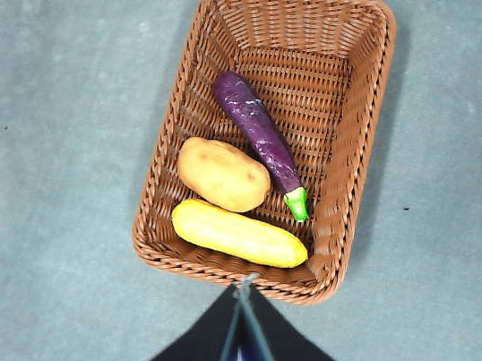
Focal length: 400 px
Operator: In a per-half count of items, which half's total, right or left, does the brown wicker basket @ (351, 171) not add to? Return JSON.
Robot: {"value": "left"}
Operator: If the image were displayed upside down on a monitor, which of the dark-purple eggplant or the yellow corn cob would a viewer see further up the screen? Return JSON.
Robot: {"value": "the yellow corn cob"}
